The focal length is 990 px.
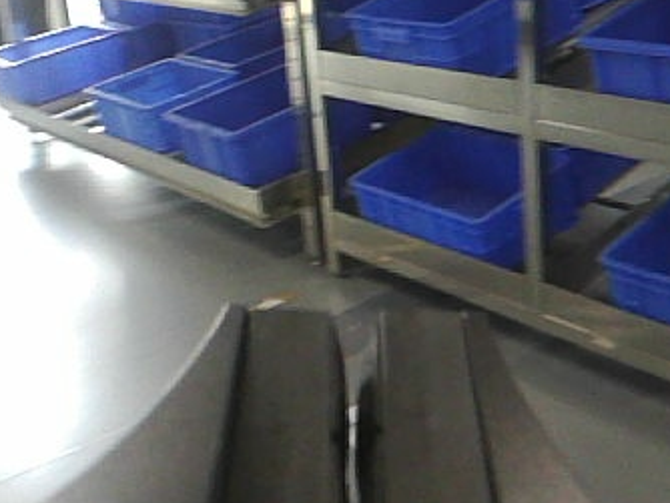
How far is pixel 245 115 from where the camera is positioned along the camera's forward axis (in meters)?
2.748

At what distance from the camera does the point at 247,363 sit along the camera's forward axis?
103mm

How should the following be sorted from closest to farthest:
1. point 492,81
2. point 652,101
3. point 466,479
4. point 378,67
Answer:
point 466,479
point 652,101
point 492,81
point 378,67

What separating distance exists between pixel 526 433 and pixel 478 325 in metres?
0.019

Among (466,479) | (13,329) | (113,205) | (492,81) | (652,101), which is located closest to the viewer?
(466,479)

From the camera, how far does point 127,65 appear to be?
11.738ft

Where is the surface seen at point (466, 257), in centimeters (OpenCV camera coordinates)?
(26.9, 1.2, 204.1)

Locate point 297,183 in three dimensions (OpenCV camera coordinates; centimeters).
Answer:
(-9.2, -17.0, 246.0)

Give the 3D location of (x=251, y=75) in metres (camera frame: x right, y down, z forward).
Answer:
(-0.242, -0.514, 2.846)

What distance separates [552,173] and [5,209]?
69.99 inches

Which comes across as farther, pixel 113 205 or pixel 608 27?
pixel 113 205

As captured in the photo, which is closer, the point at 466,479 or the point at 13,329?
the point at 466,479

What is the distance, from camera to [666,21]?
176.3cm

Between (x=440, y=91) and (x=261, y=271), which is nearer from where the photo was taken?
(x=440, y=91)

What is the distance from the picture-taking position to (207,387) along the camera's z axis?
97 millimetres

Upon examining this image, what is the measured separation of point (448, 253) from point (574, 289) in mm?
293

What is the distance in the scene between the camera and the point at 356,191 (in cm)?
222.5

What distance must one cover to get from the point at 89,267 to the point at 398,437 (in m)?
2.562

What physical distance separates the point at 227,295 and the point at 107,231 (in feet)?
2.064

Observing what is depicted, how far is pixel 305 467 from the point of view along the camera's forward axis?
0.290 ft

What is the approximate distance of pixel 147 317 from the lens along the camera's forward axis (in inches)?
89.66

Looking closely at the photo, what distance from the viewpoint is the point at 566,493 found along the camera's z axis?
3.38 inches

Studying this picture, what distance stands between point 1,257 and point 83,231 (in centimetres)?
24.3
